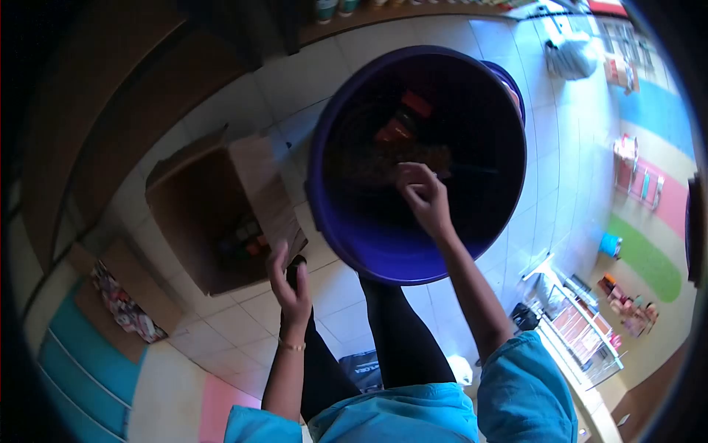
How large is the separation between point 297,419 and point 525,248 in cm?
164.7

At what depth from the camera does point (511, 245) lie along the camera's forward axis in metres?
1.188

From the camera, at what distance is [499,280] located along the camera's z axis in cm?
137.5

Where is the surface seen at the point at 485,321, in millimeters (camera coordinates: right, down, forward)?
(195, 139, 280)

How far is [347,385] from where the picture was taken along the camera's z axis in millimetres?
506

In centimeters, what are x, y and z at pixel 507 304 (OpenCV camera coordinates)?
(133.7, 66.5, 159.7)

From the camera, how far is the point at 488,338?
27.2 centimetres

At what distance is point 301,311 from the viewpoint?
0.336 m

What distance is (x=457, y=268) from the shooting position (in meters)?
0.317

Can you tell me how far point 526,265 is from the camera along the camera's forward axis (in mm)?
1408

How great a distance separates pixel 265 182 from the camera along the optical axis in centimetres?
48.9

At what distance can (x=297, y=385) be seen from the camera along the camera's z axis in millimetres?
309

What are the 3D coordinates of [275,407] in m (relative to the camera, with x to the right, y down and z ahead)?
(-0.135, 0.301, 0.278)
